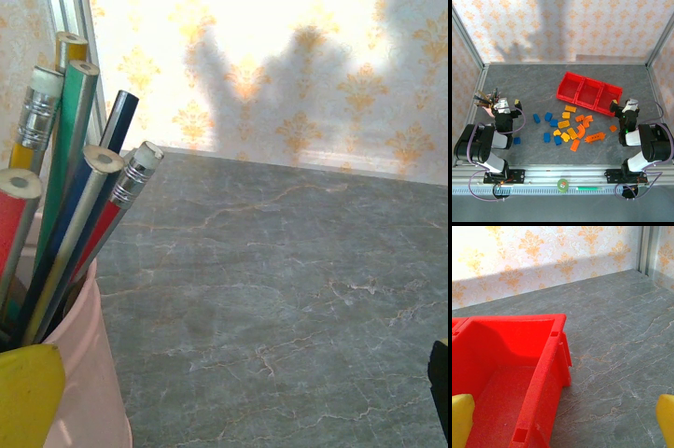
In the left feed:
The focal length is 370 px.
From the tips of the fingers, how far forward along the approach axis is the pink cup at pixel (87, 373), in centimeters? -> The pink cup at pixel (87, 373): 1.6 centimeters.
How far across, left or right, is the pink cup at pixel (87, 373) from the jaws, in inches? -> I'd say 2.1 inches to the left.
